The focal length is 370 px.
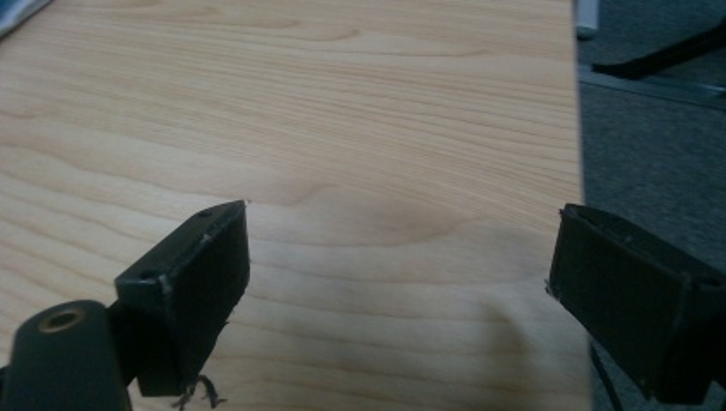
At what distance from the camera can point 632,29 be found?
49.17 inches

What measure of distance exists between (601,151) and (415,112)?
1.056 m

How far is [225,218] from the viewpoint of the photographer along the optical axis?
0.084 m

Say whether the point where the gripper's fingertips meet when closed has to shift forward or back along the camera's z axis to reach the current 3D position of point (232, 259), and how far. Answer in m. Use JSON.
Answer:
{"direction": "back", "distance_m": 0.027}

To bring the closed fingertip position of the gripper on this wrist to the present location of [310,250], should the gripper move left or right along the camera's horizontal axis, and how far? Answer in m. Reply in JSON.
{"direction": "left", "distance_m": 0.026}

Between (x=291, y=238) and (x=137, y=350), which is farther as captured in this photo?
(x=291, y=238)

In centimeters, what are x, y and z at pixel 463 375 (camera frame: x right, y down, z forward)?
(2.9, 4.9, 10.7)

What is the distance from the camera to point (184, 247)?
71mm

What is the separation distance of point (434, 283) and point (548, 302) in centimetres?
3.7

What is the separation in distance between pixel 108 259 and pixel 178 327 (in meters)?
0.081

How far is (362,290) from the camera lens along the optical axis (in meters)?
0.120

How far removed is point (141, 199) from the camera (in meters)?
0.139

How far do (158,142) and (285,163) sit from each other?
55 millimetres

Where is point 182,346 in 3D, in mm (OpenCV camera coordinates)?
(-32, 25, 66)

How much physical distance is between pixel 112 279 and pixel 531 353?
0.135m

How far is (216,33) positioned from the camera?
0.636 feet

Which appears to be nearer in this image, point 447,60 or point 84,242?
point 84,242

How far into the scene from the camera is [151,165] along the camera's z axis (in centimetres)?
14.7

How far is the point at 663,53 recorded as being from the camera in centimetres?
105.5

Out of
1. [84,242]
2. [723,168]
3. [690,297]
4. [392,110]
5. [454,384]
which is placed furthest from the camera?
[723,168]

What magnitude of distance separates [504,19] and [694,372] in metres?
0.191

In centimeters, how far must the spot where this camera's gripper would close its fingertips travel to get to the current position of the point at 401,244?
1.9

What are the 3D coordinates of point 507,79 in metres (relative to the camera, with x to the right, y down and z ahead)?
(0.069, -0.059, 0.175)

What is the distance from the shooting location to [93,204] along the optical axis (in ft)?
0.451

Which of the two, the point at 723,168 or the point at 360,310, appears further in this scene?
the point at 723,168

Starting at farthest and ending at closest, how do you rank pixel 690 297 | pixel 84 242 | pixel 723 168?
pixel 723 168
pixel 84 242
pixel 690 297

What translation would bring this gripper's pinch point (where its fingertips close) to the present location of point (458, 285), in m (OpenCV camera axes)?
(0.022, 0.020, 0.009)
